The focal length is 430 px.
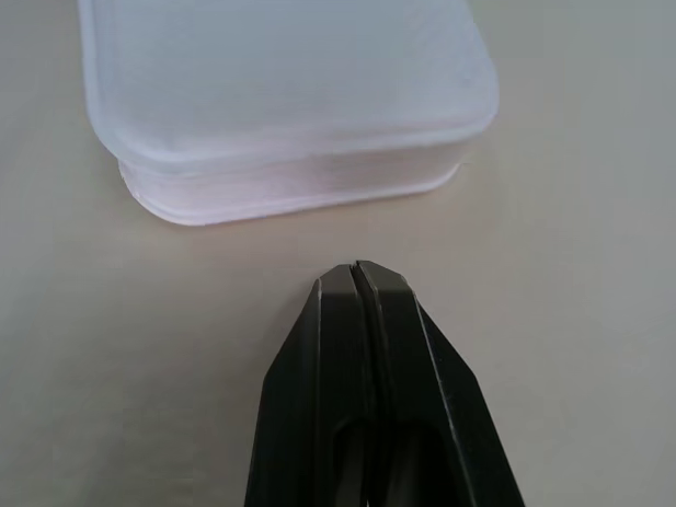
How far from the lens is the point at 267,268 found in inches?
4.03

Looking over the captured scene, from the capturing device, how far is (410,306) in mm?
71

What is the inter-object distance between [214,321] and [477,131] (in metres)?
0.074

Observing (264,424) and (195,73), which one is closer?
(264,424)

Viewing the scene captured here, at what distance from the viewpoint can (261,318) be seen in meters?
0.096

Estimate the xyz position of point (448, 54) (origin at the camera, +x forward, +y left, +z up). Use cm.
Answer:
(9.9, -2.5, 4.6)

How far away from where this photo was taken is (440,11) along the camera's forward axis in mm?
105

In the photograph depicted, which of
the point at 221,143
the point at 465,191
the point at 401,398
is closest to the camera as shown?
the point at 401,398

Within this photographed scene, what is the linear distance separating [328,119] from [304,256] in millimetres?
33

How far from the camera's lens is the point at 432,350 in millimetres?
65

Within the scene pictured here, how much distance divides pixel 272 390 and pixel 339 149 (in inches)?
2.03

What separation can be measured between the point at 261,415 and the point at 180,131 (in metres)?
0.056

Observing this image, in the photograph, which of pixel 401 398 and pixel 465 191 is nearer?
pixel 401 398

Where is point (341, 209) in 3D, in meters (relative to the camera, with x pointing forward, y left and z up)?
(0.111, -0.001, 0.011)

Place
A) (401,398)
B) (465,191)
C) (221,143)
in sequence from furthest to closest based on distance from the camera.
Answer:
(465,191)
(221,143)
(401,398)

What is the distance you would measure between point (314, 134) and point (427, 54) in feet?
0.112

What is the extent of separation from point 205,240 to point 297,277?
0.024 meters

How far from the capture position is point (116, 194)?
105 mm

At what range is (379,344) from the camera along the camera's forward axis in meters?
0.064

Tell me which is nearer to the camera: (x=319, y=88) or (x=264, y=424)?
(x=264, y=424)

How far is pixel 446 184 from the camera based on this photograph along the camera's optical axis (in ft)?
0.395

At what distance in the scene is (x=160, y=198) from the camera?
9.0cm

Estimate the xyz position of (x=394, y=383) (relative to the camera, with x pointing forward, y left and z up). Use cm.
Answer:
(5.9, -0.8, -1.8)
